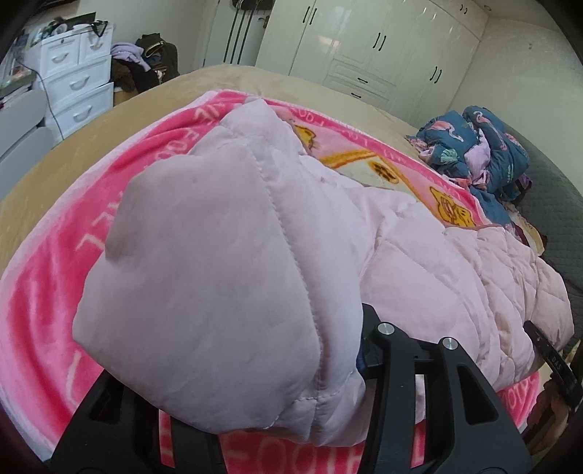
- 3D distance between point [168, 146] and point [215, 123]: 142 mm
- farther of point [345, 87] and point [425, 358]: point [345, 87]
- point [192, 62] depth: 2277 mm
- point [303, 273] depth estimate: 63 mm
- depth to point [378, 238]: 164 mm
